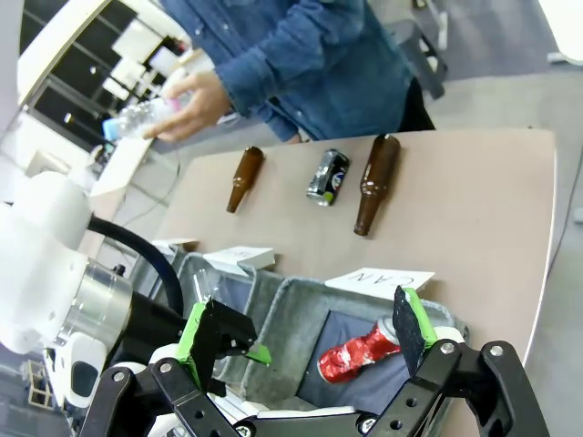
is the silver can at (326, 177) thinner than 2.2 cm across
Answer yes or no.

No

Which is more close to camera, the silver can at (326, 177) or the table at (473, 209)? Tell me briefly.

The nearer one is the table.

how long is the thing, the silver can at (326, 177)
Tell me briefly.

Approximately 11.3 cm.

